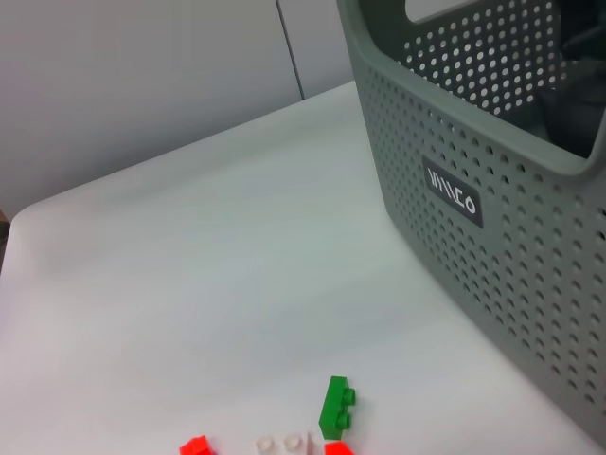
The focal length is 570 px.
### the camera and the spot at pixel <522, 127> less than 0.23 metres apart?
No

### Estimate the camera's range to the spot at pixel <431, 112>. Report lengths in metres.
0.276 metres

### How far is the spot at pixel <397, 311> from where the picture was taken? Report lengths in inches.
14.9 inches

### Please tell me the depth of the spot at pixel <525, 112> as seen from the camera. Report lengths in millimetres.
495 millimetres

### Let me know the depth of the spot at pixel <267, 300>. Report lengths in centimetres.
42.0 centimetres

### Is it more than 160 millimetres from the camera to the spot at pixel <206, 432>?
Yes

